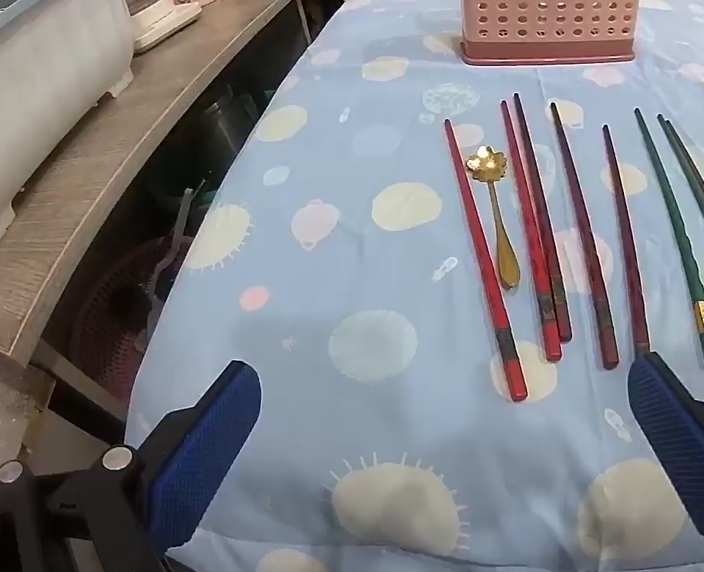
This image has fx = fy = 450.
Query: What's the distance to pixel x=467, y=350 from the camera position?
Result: 227 mm
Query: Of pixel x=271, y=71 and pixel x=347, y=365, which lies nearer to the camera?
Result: Pixel x=347, y=365
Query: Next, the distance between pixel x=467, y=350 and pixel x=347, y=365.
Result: 64 mm
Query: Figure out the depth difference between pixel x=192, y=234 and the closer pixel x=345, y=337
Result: 419 mm
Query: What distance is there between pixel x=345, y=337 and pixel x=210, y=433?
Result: 159 mm
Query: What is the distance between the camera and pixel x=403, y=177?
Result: 317 mm
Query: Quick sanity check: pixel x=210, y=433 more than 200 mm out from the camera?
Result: No
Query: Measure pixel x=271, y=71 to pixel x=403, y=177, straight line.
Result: 654 mm
